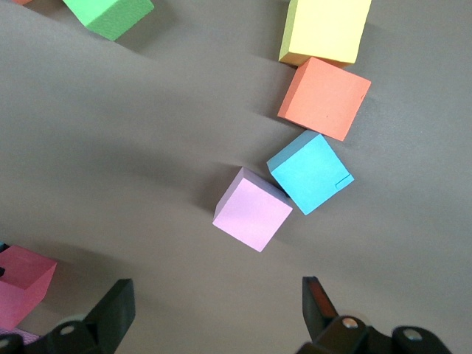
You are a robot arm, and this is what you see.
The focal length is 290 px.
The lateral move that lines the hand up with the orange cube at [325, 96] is 9.4 cm to the right.
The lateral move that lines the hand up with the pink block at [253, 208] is 2.8 cm to the right.
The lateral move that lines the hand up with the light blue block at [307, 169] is 8.1 cm to the right.
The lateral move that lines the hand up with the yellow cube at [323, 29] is 8.8 cm to the right.
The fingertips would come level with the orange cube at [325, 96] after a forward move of 11.5 cm.
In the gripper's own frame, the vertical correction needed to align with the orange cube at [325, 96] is 12.3 cm up.
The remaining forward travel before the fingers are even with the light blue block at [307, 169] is 12.4 cm.
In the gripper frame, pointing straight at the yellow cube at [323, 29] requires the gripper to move up.
